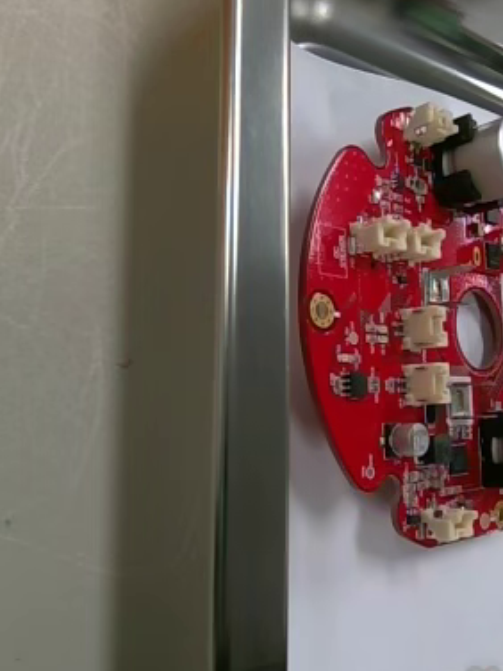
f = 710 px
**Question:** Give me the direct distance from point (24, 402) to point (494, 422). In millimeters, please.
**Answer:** Around 92 mm, point to point.

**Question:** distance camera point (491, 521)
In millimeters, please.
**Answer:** It's roughly 143 mm from the lens.

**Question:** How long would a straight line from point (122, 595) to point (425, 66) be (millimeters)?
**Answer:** Just about 129 mm.

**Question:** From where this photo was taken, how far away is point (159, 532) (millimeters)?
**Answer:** Roughly 122 mm.

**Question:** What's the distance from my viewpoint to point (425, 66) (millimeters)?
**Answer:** I'd estimate 161 mm.

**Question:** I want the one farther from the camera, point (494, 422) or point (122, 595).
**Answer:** That would be point (494, 422).

